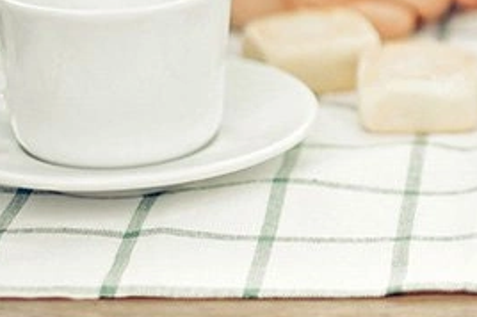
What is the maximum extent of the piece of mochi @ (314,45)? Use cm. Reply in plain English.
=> About 5.2 cm, I think.
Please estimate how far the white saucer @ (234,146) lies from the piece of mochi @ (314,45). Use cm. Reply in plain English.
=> About 9.4 cm, straight-line.
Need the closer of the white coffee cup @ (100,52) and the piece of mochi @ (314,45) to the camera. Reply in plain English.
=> The white coffee cup is closer.
